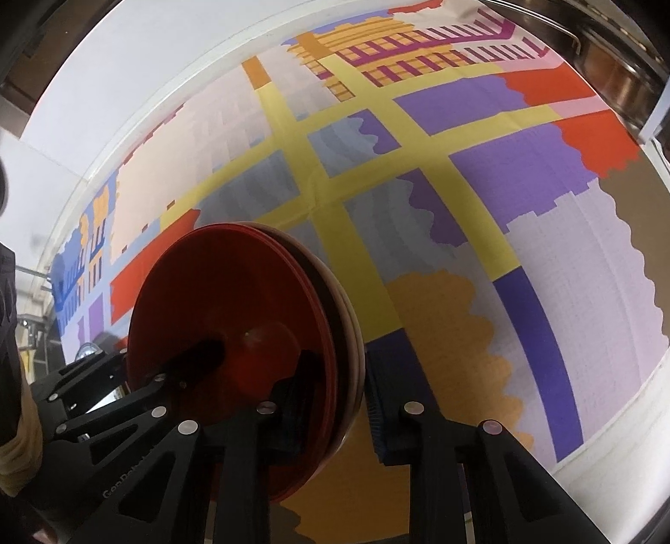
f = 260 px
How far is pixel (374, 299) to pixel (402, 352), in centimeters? 3.5 cm
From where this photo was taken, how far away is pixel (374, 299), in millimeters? 154 mm
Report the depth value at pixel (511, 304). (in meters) 0.130 m
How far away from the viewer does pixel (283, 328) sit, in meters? 0.143 m
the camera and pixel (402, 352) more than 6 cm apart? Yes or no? yes
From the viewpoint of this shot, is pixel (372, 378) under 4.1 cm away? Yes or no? no
